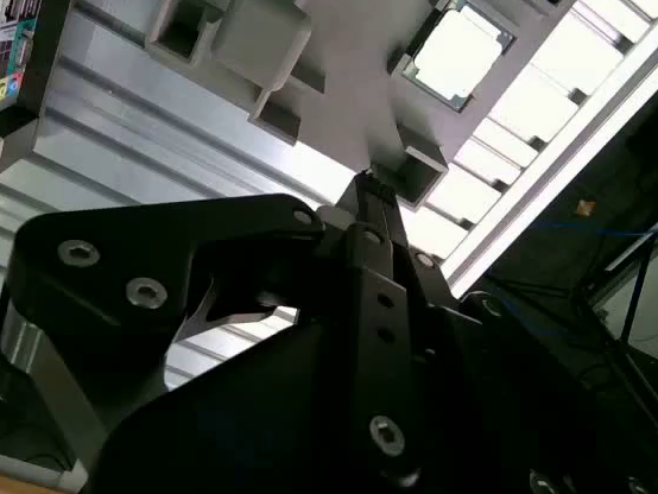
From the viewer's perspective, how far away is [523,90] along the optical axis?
314mm

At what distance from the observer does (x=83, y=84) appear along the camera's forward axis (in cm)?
31.3

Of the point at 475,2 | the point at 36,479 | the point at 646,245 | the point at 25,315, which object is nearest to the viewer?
the point at 25,315

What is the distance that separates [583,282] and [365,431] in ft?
4.76

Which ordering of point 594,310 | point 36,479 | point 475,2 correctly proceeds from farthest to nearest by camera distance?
point 594,310 > point 36,479 > point 475,2

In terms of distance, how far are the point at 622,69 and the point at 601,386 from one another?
162.5cm

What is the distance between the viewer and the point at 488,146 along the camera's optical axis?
0.34m

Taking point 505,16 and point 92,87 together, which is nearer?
point 505,16

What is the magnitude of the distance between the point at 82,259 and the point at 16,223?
36.4 cm

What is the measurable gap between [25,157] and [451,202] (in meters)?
0.32

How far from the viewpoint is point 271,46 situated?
0.17m

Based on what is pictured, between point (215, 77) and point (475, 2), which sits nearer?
point (475, 2)

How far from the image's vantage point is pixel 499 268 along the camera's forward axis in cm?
141.8

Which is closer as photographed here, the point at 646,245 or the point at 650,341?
the point at 646,245

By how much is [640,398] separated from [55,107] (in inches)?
47.88

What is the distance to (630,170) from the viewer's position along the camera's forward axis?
1236mm

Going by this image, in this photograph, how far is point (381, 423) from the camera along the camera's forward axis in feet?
0.22

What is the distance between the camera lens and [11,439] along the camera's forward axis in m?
0.87

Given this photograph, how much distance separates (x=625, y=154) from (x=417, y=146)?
1.17 m

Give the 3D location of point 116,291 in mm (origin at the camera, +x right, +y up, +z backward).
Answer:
(-34, -7, -75)

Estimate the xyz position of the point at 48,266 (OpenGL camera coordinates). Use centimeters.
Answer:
(-4.4, -0.3, -7.3)

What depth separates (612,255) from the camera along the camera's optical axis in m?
1.24

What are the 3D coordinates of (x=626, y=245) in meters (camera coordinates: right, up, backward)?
(0.730, 0.004, -1.143)
